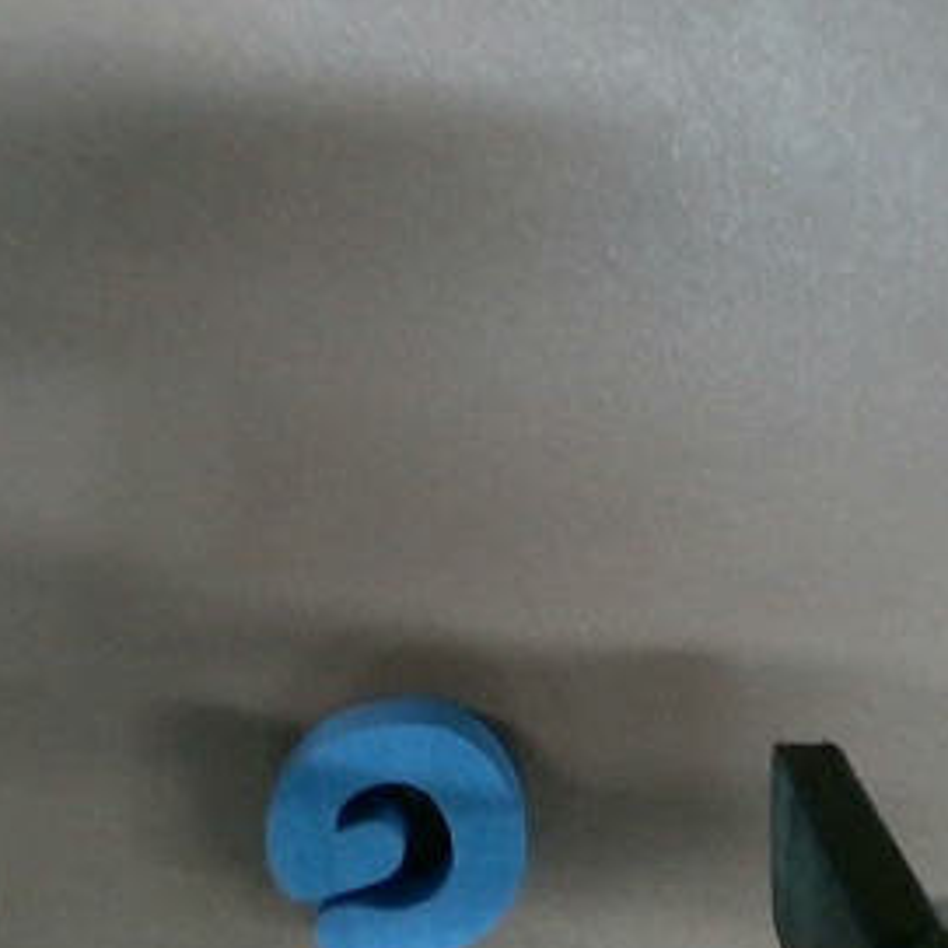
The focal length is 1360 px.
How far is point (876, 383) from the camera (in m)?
0.17
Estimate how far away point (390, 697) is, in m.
0.17
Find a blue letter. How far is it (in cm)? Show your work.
Location: (397, 837)
Edge pixels: (267, 836), (526, 836)
Span in pixels = 526 - 267 = 259 px
Actual span ≈ 3.2 cm
Depth = focal length * actual span / span in pixels = 1360 * 3.2 / 259 = 16.8 cm
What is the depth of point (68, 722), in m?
0.17
